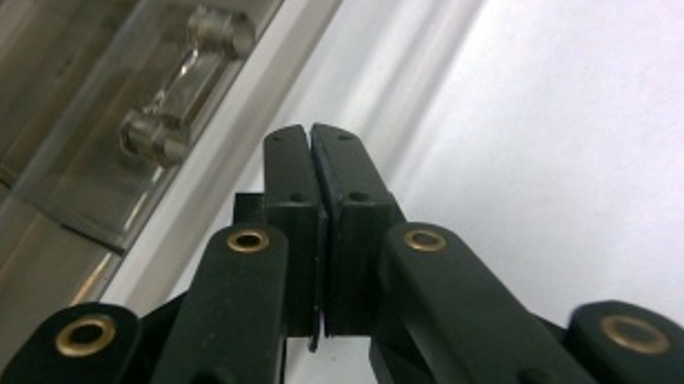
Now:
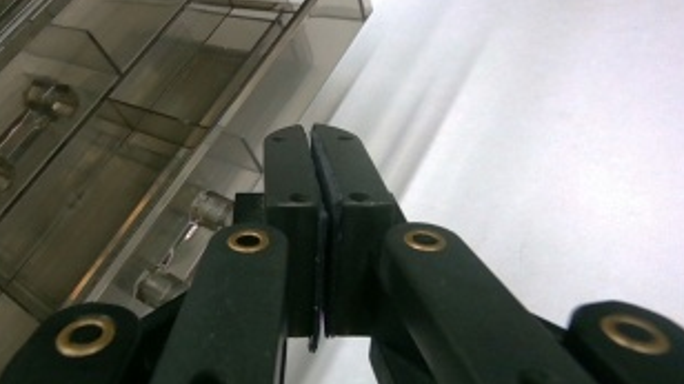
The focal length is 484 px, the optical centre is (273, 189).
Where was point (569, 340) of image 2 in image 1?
on the gripper
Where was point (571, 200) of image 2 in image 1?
out of view
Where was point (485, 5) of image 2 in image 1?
out of view
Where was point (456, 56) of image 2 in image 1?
out of view
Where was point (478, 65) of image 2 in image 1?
out of view
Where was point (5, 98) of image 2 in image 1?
out of view
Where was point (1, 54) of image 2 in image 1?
out of view
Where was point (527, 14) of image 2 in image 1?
out of view
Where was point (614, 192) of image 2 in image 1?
out of view
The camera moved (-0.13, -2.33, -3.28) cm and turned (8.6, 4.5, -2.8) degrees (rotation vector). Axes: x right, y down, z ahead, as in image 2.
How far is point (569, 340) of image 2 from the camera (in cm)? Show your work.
In image 1: it moves with the camera, so can't triangulate
Depth ≈ 6.1 cm
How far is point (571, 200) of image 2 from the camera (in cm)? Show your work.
In image 1: out of view, so can't triangulate
Depth ≈ 15.4 cm
